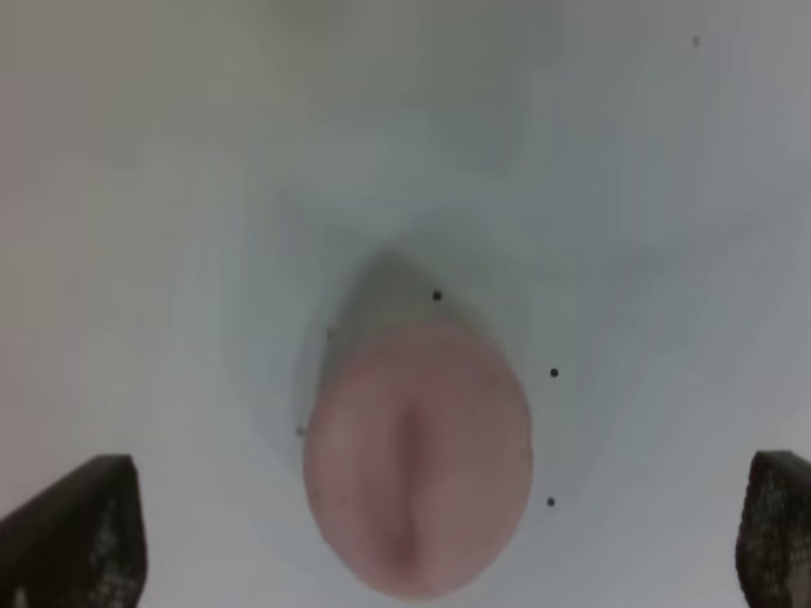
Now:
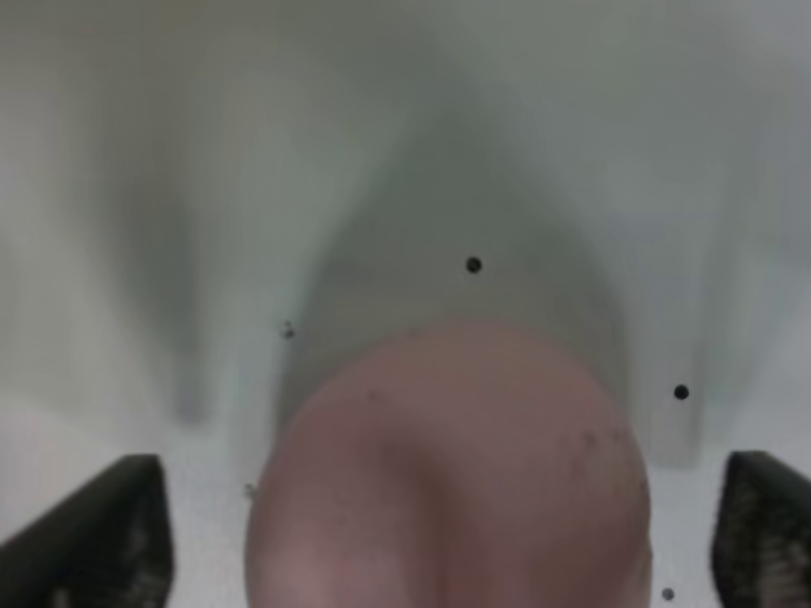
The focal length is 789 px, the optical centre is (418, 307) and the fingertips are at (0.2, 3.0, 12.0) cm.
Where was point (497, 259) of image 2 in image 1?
[450, 292]
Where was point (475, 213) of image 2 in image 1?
[439, 266]
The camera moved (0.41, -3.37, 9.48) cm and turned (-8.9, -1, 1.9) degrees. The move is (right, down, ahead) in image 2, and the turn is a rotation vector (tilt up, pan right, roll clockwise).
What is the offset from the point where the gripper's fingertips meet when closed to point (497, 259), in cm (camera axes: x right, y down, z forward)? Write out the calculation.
Match in image 1: (450, 292)
Lens distortion: small
With the camera's turn undone = (450, 292) rotated by (8.9, 1, -1.9) degrees = (462, 167)
Parallax in y = 167 - 259 = -92 px
Pixels from centre = 167 - 307 = -140 px
Depth = (focal length · move down - pixels from centre · move ahead) / parallax = (789 · (-3.37) - (-140) · 9.48) / (-92) = (-2658.93 - (-1327.2)) / (-92) = -1331.73 / (-92) = 14.5 cm
Right of the camera = (x - centre x) · depth / focal length = (497 - 418) · 14.5 / 789 = 1.5 cm
Down from the camera = (y - centre y) · depth / focal length = (259 - 307) · 14.5 / 789 = -0.9 cm
From the fingertips = (right, down, depth) - fingertips = (1.5, -0.9, 14.5) - (0.2, 3.0, 12.0) = (1.3, -3.9, 2.5) cm
Between the fingers? no
